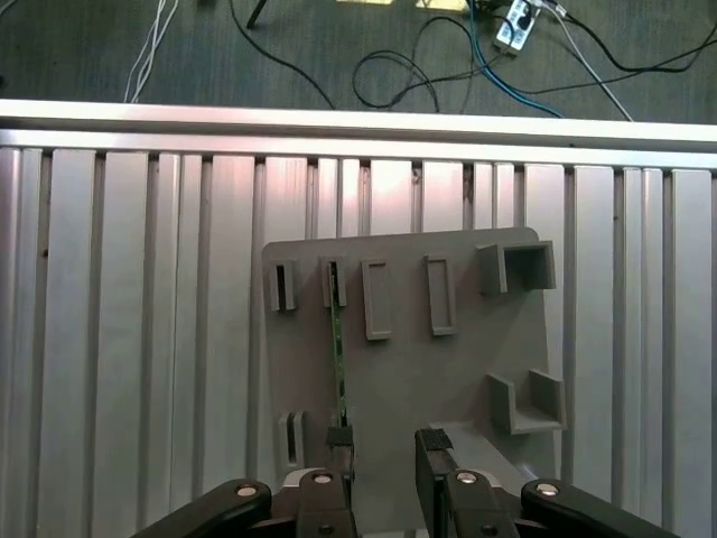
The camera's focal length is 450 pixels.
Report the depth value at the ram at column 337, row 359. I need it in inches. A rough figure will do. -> Close to 12 inches.
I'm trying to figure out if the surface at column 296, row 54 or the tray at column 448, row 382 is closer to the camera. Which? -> The tray at column 448, row 382 is in front.
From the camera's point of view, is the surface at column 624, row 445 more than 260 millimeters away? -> Yes
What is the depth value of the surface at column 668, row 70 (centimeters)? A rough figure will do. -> Close to 124 centimeters.
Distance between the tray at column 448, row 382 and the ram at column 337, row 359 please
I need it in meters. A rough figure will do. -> Looks like 0.08 meters.
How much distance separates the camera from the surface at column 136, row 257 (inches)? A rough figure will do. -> 13 inches.
